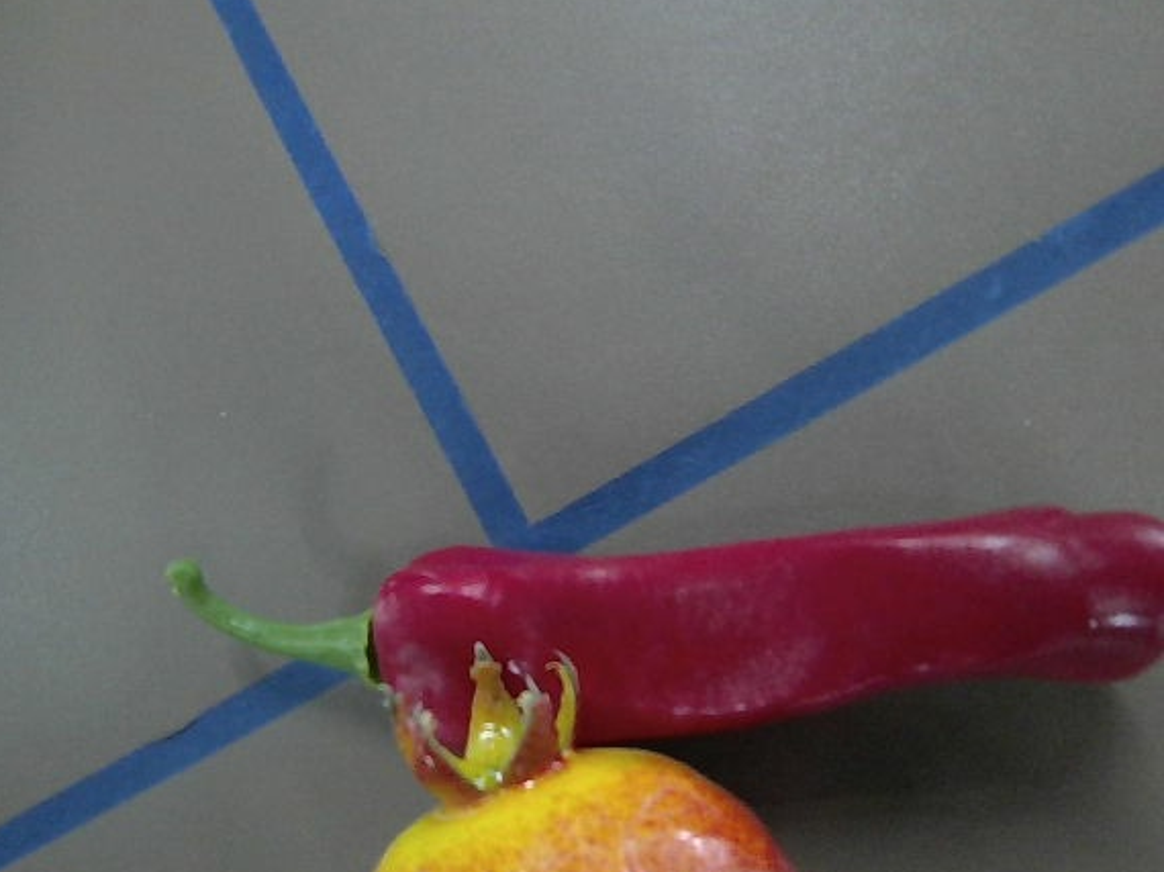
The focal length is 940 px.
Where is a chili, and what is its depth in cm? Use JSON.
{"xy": [707, 640], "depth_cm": 15.7}
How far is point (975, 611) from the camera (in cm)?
14.4
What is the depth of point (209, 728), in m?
0.225
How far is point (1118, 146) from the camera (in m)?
0.181
